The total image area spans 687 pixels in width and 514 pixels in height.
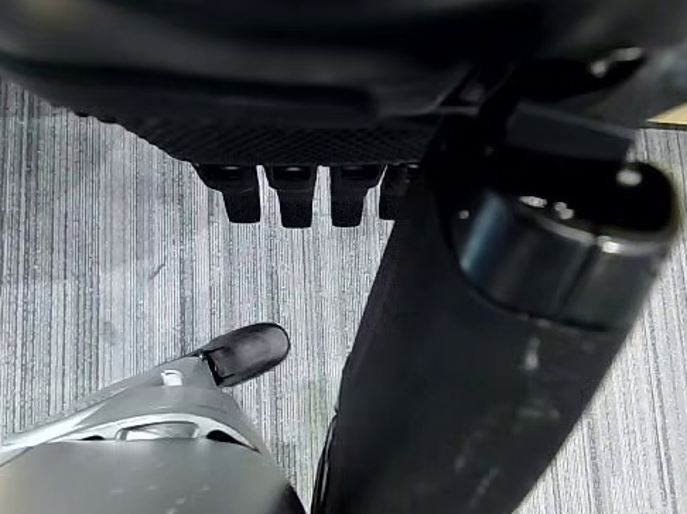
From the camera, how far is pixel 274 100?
0.055 m

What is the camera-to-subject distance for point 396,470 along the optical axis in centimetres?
6.3

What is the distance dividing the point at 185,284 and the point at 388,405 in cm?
58.8

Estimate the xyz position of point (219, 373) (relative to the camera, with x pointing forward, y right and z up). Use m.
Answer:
(0.554, -0.163, -0.155)

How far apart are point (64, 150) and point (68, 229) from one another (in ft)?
0.376

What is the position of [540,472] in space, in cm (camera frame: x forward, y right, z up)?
(5.9, 2.8, -3.0)

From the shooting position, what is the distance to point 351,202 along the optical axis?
149 millimetres

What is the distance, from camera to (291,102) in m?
0.055

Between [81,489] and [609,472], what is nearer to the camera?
[81,489]

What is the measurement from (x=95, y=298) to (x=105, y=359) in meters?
0.084

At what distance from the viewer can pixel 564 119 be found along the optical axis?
0.169 feet

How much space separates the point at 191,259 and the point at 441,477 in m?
0.595

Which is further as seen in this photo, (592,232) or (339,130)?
(339,130)

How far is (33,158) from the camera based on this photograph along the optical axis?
1.946ft

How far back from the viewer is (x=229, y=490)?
0.251 ft

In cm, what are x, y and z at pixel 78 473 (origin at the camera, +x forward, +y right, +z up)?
(6.7, -4.3, -3.5)

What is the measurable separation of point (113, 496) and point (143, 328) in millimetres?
577

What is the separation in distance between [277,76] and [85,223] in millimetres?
644

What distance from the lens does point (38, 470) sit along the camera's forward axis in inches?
2.57

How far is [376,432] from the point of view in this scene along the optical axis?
6.3 centimetres

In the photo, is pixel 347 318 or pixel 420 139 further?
pixel 347 318

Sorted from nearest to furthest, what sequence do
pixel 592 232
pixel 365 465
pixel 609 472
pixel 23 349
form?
pixel 592 232
pixel 365 465
pixel 23 349
pixel 609 472

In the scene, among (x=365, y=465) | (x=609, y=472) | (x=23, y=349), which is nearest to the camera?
(x=365, y=465)
